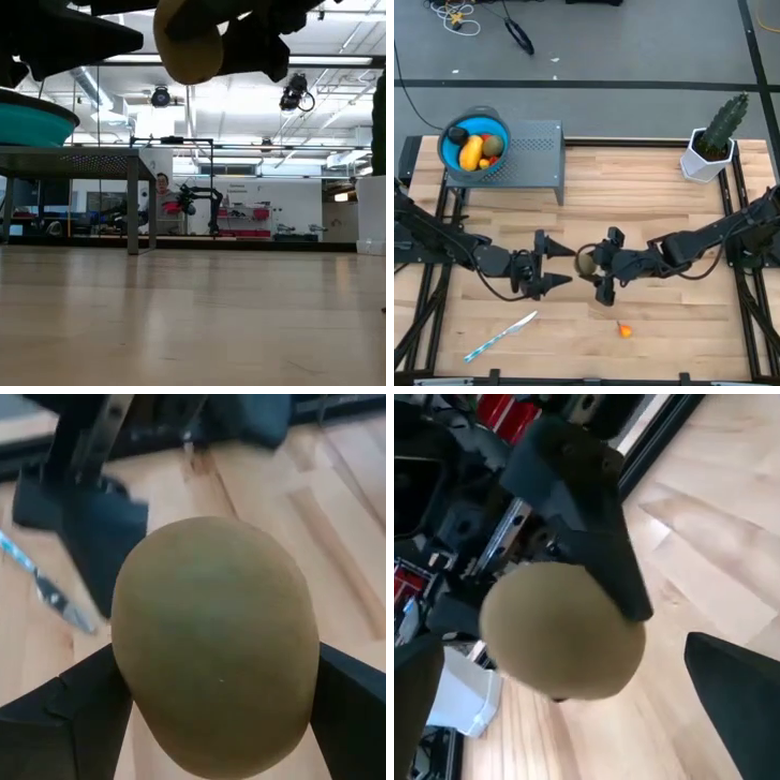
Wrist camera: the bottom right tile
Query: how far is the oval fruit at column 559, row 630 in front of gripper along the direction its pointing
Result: 0.9 centimeters
